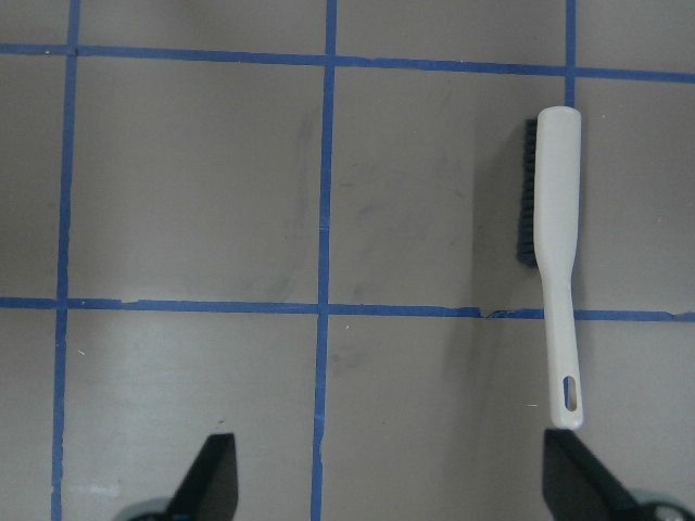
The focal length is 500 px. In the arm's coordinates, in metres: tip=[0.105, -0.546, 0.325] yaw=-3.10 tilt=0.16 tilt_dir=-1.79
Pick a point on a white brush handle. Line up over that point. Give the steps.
White brush handle: at (558, 135)
Going straight down, the gripper lands at: (350, 340)
Gap right in the picture ≈ 0.184 m
Gap up in the picture ≈ 0.183 m
Picture right, in the arm's axes = (cos(yaw), sin(yaw)) = (cos(-3.10), sin(-3.10)) = (-0.999, -0.042)
Picture up, in the arm's axes = (-sin(yaw), cos(yaw)) = (0.042, -0.999)
Move = gap right × picture right + gap up × picture up = 0.184 × (-0.999, -0.042) + 0.183 × (0.042, -0.999) = (-0.176, -0.191) m
Goal = tip + move = (0.105, -0.546) + (-0.176, -0.191) = (-0.071, -0.737) m
Length of the move = √((-0.176)² + (-0.191)²) = 0.260 m
Already lined up (within 0.02 m)? 0.260 ≥ 0.02, so no
